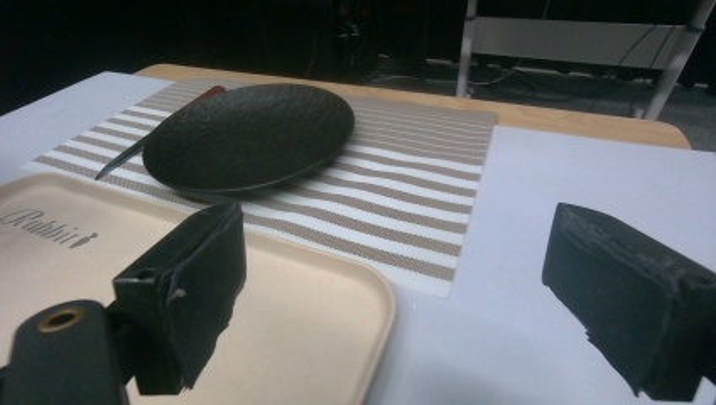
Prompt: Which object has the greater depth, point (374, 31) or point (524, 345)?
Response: point (374, 31)

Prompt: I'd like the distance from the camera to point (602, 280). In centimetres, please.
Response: 7.5

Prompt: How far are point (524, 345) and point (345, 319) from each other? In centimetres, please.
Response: 10.4

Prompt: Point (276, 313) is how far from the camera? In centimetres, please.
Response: 22.9

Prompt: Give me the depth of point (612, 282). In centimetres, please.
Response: 7.2

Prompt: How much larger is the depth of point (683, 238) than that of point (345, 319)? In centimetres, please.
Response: 3.5

